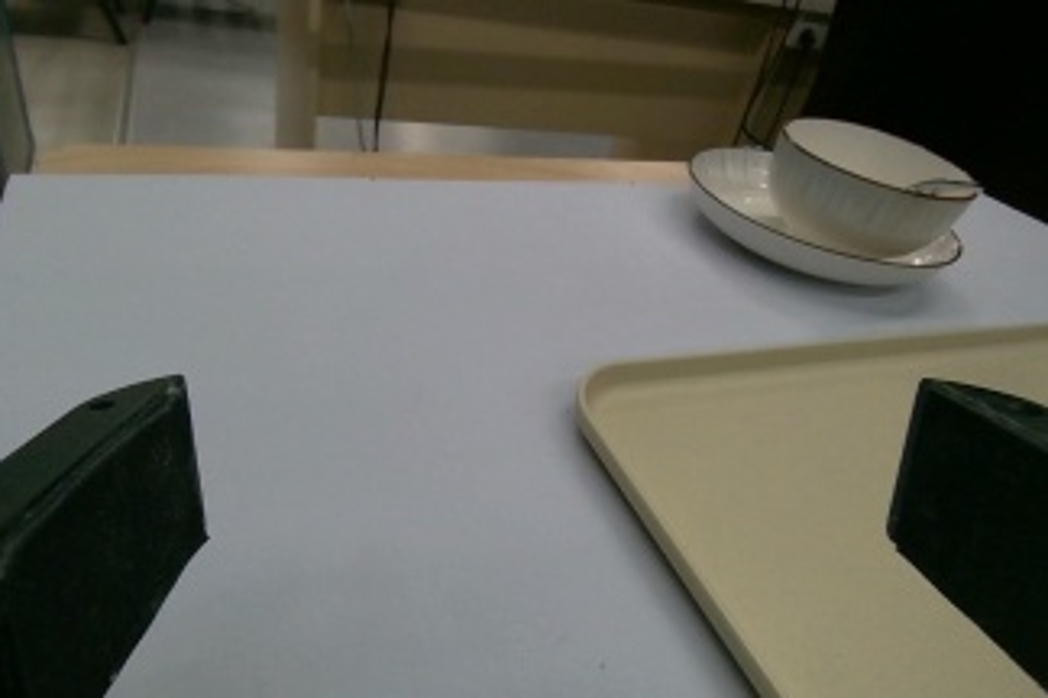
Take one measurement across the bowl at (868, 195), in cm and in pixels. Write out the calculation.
Real size ≈ 10.6 cm
Edge pixels: (773, 162), (954, 222)
Size in pixels = sqrt((954 - 773)^2 + (222 - 162)^2) = 191 px
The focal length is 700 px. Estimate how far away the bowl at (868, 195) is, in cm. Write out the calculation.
Distance = focal length * real size / size in pixels = 700 * 10.6 / 191 = 38.8 cm
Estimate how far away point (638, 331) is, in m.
0.358
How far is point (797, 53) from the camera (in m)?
1.693
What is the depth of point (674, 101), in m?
1.770
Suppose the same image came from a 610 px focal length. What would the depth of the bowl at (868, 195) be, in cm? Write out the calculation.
Distance = focal length * real size / size in pixels = 610 * 10.6 / 191 = 33.9 cm
